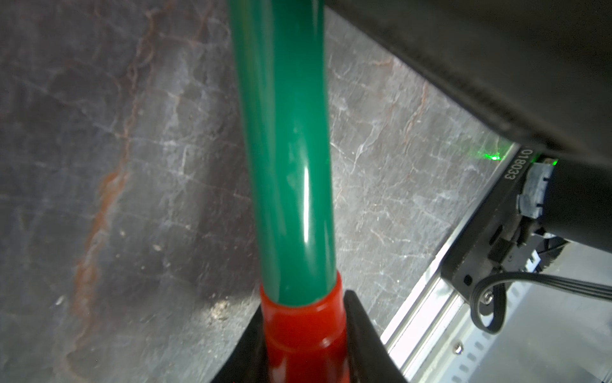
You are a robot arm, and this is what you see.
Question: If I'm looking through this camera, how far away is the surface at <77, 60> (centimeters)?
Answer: 6.5 cm.

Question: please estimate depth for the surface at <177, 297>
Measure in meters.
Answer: 0.090 m.

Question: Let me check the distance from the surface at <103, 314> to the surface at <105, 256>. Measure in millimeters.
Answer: 22 mm.

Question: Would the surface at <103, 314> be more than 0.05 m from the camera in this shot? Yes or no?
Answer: Yes.

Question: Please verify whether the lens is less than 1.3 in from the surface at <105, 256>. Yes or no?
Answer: No.

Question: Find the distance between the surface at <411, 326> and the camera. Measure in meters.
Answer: 0.153 m.

